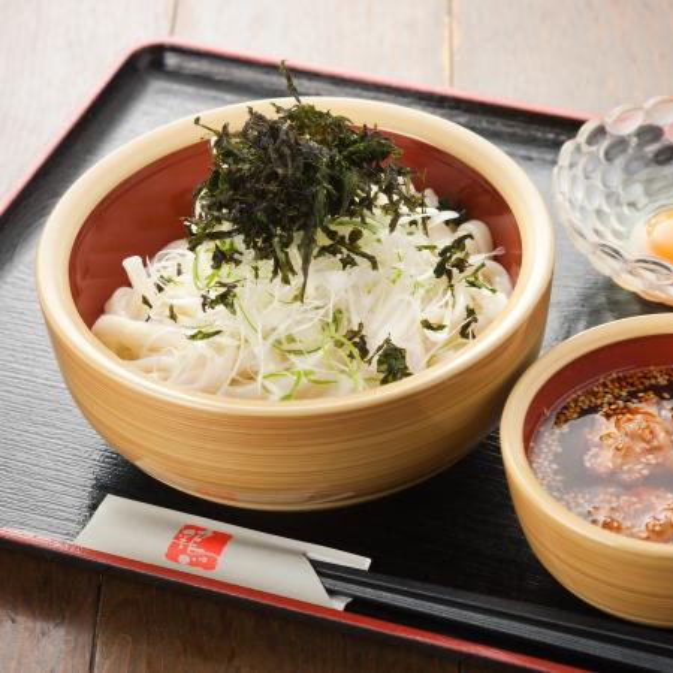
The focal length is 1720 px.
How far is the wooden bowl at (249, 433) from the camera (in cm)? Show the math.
Edges: (35, 288), (551, 288)
Actual span ≈ 17.3 cm
Span in pixels = 551 - 35 = 516 px
Distance = focal length × actual span / span in pixels = 1720 × 17.3 / 516 = 57.7 cm
